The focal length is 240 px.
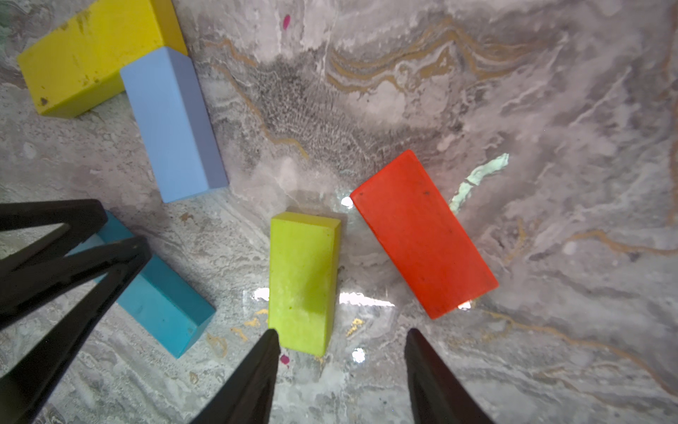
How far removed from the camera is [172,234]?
5.43 inches

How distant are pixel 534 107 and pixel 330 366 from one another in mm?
147

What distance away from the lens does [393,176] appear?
3.62 inches

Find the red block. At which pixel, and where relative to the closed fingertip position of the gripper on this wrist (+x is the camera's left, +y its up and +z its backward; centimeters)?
(422, 235), offset (-3.2, 4.1, 0.1)

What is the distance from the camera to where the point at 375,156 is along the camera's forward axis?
0.350 feet

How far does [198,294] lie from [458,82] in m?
0.168

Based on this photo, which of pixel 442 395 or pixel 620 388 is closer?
pixel 442 395

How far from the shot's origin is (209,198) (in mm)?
128

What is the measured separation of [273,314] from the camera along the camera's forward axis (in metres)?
0.116

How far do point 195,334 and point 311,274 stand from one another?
0.263ft

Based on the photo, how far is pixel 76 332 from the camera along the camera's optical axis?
3.92 inches

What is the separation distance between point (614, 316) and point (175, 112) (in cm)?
20.3

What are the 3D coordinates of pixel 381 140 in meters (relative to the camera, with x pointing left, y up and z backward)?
(-0.019, 0.028, -0.105)

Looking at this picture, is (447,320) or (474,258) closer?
(474,258)

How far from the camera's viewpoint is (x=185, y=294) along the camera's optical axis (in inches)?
5.32

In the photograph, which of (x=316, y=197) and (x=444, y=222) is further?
(x=316, y=197)

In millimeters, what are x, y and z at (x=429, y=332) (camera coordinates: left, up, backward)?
(-44, -57, -116)

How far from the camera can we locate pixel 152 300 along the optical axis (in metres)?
0.130
